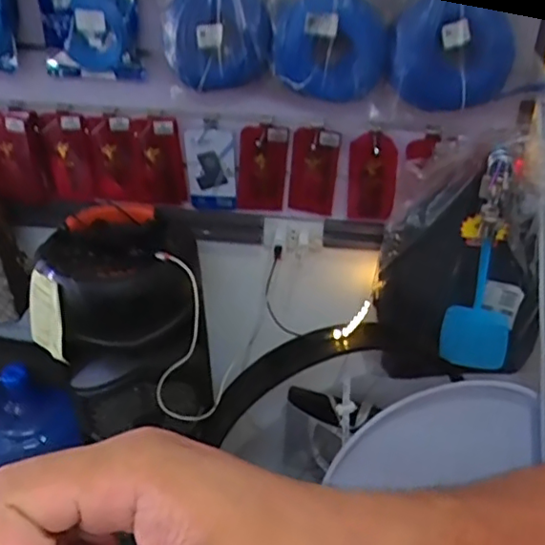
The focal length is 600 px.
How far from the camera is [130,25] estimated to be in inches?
35.11

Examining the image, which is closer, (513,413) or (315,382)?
(513,413)

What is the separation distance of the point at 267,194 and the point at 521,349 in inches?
23.78

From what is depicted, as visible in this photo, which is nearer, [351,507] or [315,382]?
[351,507]

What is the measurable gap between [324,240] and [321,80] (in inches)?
13.74

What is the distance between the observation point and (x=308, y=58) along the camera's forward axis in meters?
0.828

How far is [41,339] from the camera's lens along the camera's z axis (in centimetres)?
99.6

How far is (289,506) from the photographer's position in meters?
0.205

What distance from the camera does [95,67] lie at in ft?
3.075

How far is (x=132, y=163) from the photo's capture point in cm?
104.7

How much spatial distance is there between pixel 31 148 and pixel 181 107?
0.280 meters

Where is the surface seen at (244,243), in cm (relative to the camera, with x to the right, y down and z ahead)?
(-5.2, -5.4, 113.8)

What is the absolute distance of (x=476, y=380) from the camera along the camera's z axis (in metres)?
1.205

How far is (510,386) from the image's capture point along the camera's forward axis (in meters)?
1.207

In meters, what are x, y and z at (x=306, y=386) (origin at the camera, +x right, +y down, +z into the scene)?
(0.081, 0.267, 1.401)

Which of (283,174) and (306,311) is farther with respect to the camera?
(306,311)

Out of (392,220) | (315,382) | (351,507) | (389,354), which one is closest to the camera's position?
(351,507)

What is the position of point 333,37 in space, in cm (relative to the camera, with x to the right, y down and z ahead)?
(8.2, -31.3, 79.7)

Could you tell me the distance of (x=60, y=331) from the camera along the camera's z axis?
929 millimetres

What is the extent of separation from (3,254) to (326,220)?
59.2 cm

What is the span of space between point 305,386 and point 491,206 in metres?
0.640

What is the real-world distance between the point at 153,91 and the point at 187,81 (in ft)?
0.313

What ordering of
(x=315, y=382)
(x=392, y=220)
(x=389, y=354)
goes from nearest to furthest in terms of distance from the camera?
(x=392, y=220)
(x=389, y=354)
(x=315, y=382)
